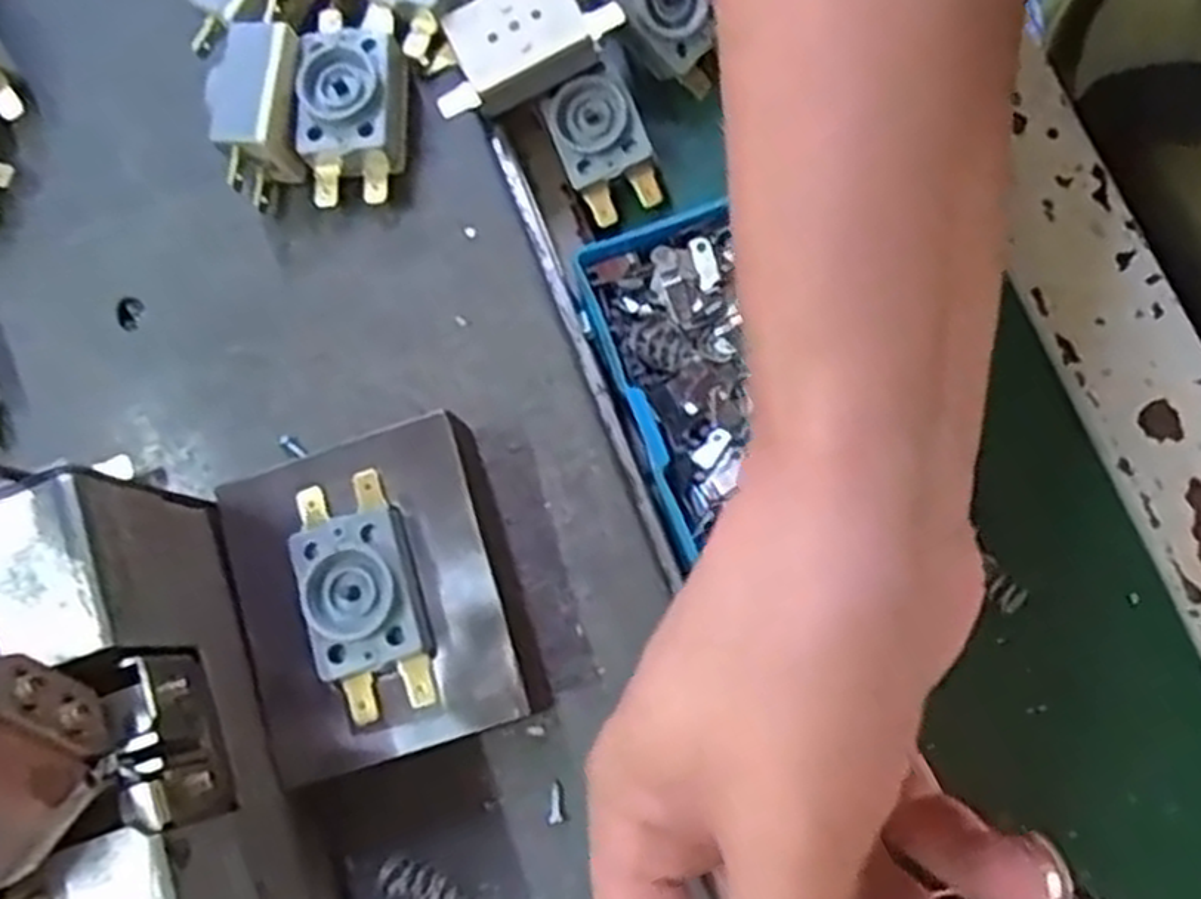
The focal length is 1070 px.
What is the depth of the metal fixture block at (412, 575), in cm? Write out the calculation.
Opposite edges: (331, 447), (422, 751)
True span ≈ 8.2 cm
Span in the image = √((422 - 331)² + (751 - 447)²) = 317 px
Depth = focal length × true span / span in the image = 1070 × 8.2 / 317 = 27.7 cm
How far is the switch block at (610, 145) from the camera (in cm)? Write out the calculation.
Opposite edges: (561, 85), (618, 223)
True span ≈ 4.6 cm
Span in the image = √((618 - 561)² + (223 - 85)²) = 149 px
Depth = focal length × true span / span in the image = 1070 × 4.6 / 149 = 33.0 cm
